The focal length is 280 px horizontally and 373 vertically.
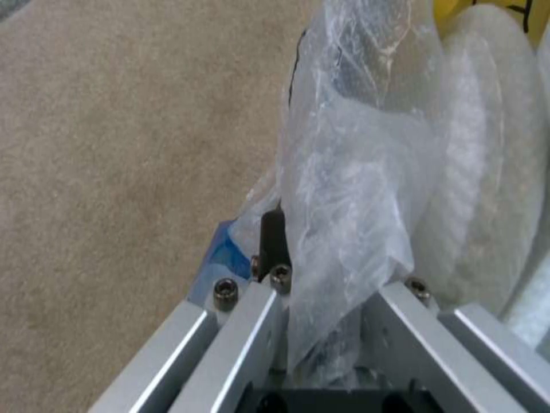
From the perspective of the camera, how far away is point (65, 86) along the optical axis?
1.209 ft

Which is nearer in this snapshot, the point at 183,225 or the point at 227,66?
the point at 183,225

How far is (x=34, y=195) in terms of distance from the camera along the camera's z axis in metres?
0.320

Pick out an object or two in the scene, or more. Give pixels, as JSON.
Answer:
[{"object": "crinkled clear bag", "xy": [355, 172]}]

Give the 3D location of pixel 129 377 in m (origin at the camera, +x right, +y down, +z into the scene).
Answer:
(-0.034, 0.029, 0.065)

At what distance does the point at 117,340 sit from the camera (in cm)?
29.5

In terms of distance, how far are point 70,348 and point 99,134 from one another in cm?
19.4

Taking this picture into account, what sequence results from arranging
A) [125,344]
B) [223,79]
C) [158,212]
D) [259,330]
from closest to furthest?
[259,330]
[125,344]
[158,212]
[223,79]

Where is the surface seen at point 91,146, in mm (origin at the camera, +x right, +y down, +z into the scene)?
(-230, -58, 351)

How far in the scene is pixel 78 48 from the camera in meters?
0.389

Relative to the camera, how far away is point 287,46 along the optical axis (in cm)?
46.5

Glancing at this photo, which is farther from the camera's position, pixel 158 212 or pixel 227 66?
pixel 227 66

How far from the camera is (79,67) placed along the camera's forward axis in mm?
380

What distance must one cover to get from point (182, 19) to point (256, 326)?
459mm

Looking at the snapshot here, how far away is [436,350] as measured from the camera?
0.070m

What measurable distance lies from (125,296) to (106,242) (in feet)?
0.177

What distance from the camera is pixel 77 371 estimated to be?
0.918 ft

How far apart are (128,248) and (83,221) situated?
0.056 m
